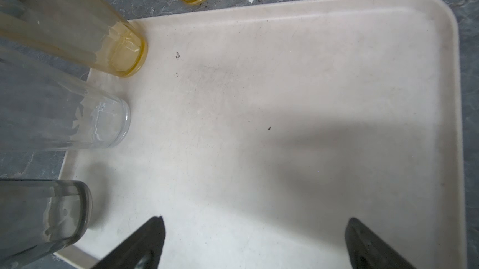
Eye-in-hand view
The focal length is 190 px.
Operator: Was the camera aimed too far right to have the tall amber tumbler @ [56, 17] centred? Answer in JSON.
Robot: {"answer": "yes"}
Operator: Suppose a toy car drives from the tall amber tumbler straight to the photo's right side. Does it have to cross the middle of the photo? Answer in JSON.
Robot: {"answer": "yes"}
